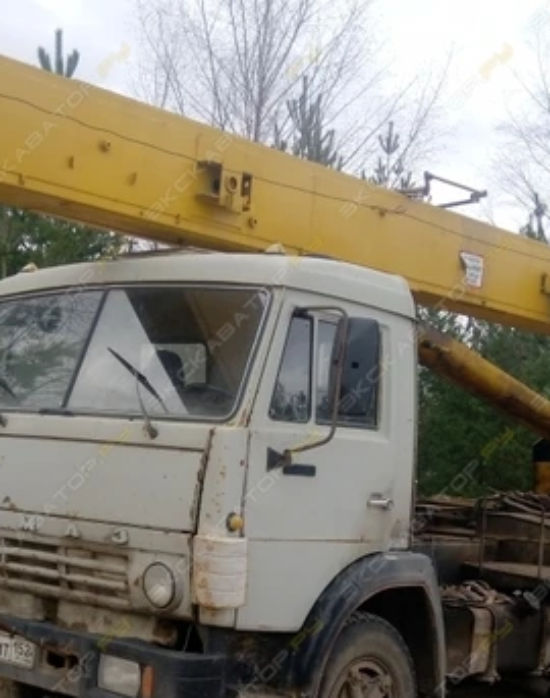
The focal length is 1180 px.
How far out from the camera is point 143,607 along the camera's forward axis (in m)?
4.96

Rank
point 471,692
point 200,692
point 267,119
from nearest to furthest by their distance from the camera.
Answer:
point 200,692
point 471,692
point 267,119

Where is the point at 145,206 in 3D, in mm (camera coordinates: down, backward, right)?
(-663, -5674, -612)

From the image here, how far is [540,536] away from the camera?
7436 mm

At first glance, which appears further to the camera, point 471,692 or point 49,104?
point 471,692

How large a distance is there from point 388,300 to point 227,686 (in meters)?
2.17

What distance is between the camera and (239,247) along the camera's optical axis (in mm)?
6123

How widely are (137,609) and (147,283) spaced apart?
1.58 metres

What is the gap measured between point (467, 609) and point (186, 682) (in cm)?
228

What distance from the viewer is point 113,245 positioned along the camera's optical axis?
12.1m

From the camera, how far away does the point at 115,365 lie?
18.2 feet

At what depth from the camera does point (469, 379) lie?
762cm

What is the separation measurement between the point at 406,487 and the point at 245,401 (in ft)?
4.32

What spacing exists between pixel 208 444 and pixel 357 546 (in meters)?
1.11

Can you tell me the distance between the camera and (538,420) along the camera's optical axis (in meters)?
8.41

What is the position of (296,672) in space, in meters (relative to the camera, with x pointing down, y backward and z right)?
(1.43, -5.14, 0.10)

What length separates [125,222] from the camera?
5.73 m

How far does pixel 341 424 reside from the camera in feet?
18.3

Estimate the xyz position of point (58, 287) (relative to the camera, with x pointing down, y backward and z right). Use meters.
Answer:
(-0.31, -6.03, -1.10)

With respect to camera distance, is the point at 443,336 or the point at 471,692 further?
the point at 471,692

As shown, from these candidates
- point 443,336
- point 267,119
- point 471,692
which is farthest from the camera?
point 267,119

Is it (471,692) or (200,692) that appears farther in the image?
(471,692)

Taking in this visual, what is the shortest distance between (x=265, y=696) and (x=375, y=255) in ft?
9.16
